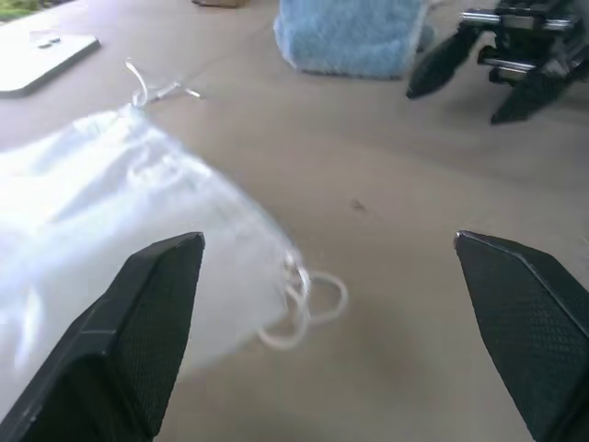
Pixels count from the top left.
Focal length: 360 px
1. Distance from camera to the surface at (129, 422): does it exceed 0.05 meters?
yes
2. how far is it the surface at (579, 301) to the surface at (121, 180)
(in m)
0.197 meters
3. Give the 3D distance separating the surface at (323, 271) and the surface at (129, 422). (in m)
0.101 meters
4. What depth would a depth sensor at the camera report for the surface at (121, 180)? (in m)
0.193 meters
5. Depth estimate for the surface at (522, 270), please. (in m)
0.073 meters
6. What depth would a depth sensor at the camera report for the surface at (545, 348)? (in m)
0.065 meters
7. The surface at (335, 256) is how far from the camera? (in m)
0.161 meters
8. What distance separates the surface at (579, 301) from the camera? (in m)
0.062 meters
